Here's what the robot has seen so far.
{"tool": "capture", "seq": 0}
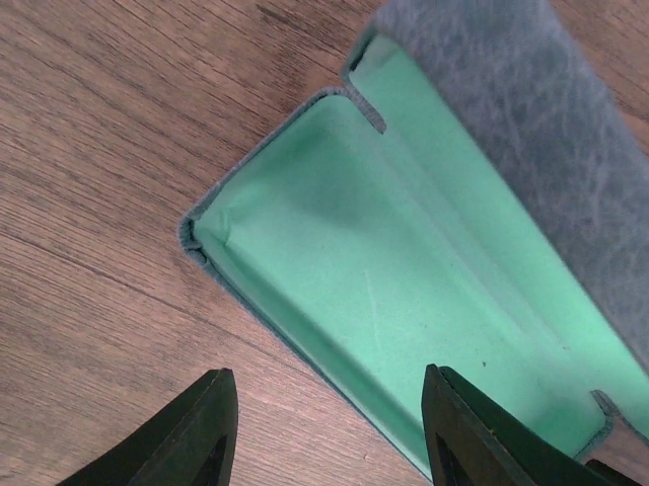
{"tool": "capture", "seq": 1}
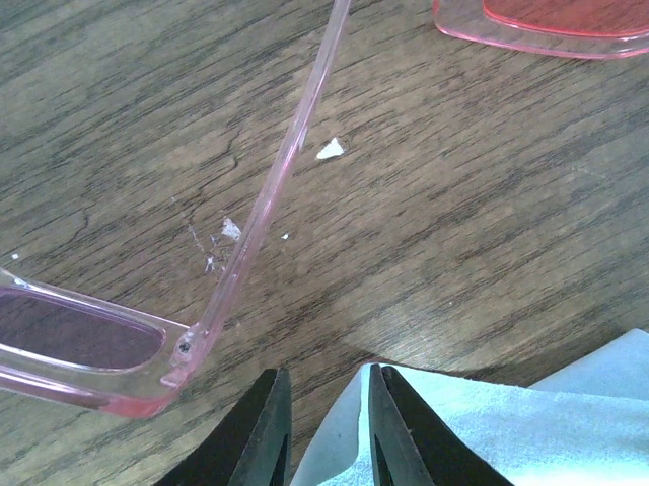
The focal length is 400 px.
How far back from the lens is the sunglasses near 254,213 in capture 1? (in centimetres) 11.4 cm
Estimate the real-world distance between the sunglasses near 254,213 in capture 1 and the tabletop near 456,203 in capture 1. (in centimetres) 6.0 cm
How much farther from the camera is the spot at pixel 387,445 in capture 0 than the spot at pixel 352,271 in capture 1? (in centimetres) 3.8 cm
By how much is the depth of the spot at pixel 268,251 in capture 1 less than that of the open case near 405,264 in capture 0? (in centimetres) 2.5 cm
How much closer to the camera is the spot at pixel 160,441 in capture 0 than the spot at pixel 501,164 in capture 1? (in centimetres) 5.8 cm
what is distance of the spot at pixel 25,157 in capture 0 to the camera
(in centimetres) 12.0 cm
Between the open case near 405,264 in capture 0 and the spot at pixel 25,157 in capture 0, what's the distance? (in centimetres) 12.6 cm
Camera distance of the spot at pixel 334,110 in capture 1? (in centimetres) 11.5 cm
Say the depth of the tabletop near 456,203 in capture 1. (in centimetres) 11.8 cm
